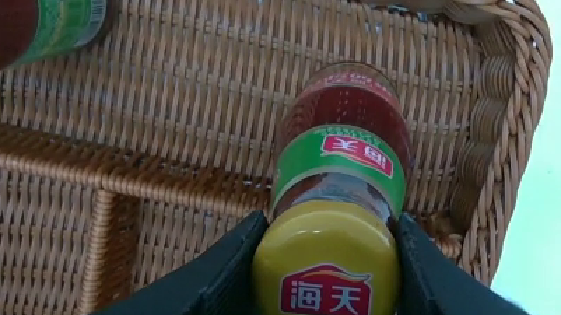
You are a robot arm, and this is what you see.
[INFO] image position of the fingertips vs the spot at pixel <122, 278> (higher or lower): higher
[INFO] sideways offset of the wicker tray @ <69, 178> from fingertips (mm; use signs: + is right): -123
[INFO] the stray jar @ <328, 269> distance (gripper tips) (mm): 34
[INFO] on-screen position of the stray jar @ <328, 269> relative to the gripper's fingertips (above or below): below
